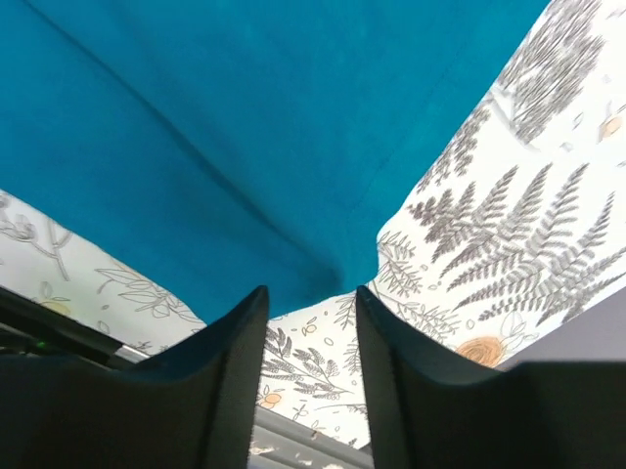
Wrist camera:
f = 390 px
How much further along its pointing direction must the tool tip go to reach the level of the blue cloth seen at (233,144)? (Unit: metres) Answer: 0.045 metres
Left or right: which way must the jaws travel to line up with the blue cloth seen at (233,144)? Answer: left
